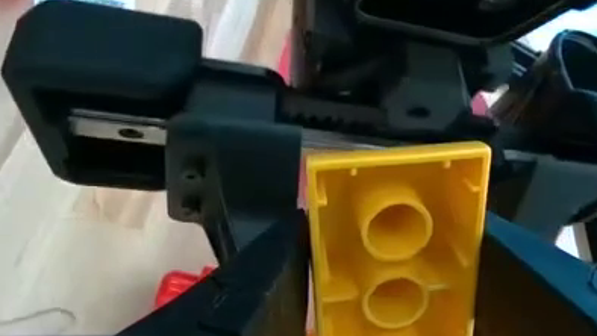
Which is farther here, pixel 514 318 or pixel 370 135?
pixel 370 135

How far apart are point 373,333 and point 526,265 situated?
3.6cm

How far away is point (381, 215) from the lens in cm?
9.1

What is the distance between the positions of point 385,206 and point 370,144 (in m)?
0.054

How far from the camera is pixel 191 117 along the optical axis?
111 mm

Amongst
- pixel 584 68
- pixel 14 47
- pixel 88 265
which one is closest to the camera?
pixel 14 47

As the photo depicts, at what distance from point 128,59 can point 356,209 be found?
2.37 inches

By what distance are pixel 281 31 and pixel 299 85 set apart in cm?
34.5

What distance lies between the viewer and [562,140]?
0.147 m

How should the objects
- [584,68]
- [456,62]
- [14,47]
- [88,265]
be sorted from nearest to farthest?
[14,47] < [456,62] < [88,265] < [584,68]

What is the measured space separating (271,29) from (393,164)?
406 millimetres

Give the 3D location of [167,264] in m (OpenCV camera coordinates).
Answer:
(-0.081, 0.060, 0.321)

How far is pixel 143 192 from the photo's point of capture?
0.336m

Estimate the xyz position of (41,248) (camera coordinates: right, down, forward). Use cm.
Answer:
(-14.4, 4.6, 29.5)

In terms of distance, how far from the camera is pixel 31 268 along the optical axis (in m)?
0.289

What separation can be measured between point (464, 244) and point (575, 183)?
6.0cm

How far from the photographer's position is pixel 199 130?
11.0 centimetres

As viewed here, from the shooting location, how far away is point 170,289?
0.291m

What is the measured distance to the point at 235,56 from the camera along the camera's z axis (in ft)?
1.410

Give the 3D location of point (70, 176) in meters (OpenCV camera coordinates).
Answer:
(-0.066, 0.002, 0.151)

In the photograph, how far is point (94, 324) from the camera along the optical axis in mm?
288

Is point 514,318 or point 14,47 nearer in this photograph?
point 514,318
